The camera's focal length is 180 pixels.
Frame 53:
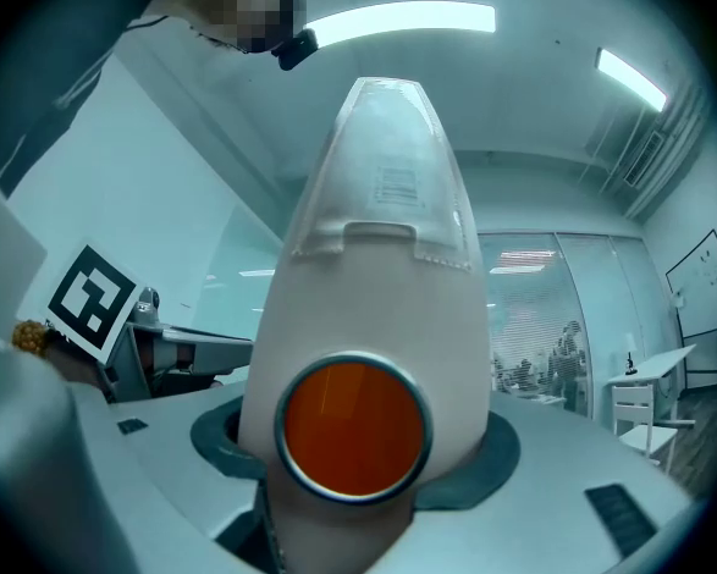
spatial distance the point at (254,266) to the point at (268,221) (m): 0.7
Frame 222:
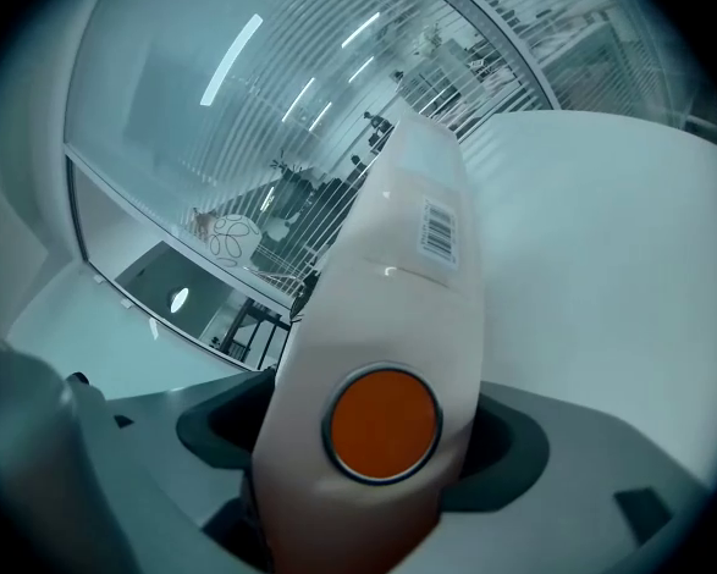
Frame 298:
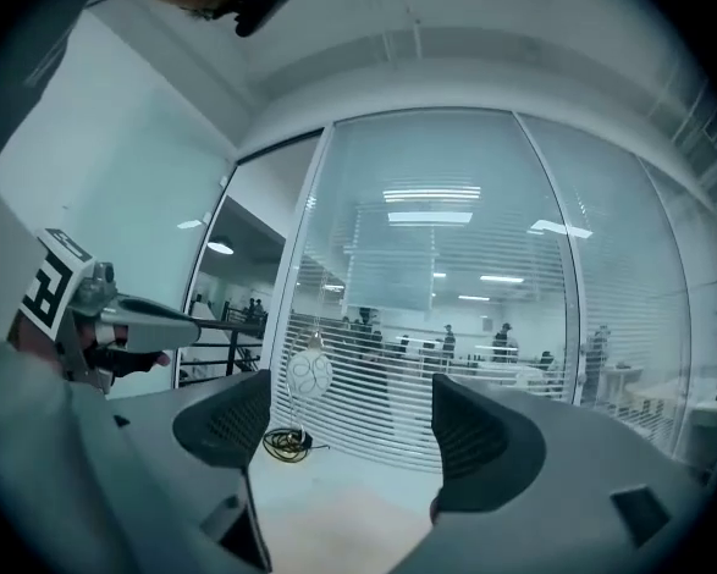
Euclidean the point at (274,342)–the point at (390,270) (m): 0.5
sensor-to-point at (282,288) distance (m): 0.7
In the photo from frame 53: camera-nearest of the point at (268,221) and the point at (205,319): point at (205,319)
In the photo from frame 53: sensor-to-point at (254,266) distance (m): 1.6
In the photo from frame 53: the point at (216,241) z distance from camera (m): 1.2
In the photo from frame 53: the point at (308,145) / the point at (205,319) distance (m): 2.1
